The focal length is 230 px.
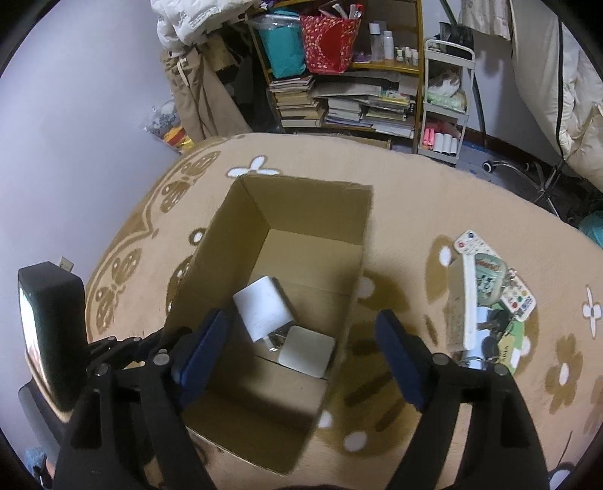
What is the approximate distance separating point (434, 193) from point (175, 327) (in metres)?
0.384

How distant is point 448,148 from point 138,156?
1.519 meters

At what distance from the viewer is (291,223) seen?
0.971 feet

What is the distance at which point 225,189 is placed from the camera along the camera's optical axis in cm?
39.7

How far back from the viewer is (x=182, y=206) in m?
0.408

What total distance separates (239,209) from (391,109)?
921 millimetres

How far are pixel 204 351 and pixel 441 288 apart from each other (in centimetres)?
26.7

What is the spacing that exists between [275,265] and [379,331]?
8.23 inches

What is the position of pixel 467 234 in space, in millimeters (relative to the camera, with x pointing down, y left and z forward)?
(-22, -229, 258)

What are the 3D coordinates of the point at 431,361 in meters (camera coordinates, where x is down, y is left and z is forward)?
(0.042, -0.050, 0.071)

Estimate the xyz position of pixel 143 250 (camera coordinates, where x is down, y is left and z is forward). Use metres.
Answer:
(0.000, 0.304, 0.377)

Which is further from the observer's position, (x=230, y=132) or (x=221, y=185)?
(x=230, y=132)

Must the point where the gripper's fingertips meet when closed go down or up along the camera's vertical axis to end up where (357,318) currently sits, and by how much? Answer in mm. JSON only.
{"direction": "down", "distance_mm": 40}

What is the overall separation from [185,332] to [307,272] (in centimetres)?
15.8

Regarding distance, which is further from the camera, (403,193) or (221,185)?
(221,185)

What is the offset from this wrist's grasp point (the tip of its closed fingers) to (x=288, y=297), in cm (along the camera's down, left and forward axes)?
(2.0, 1.5, 14.5)

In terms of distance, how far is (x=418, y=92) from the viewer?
2.231 ft

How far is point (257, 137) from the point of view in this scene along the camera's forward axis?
19.15 inches

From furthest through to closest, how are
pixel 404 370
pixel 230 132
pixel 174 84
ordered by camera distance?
pixel 230 132 → pixel 174 84 → pixel 404 370

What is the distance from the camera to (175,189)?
0.459 meters

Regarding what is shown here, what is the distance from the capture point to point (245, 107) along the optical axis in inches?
41.34

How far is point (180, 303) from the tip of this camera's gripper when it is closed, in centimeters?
12.2

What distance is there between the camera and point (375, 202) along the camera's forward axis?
1.061 ft

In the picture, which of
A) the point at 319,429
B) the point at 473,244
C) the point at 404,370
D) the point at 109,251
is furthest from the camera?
the point at 109,251

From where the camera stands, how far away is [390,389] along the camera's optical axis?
0.671 feet

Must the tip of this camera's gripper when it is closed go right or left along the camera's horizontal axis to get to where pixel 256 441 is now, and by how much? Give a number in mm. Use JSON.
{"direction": "left", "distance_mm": 37}

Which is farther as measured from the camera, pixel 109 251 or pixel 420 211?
pixel 109 251
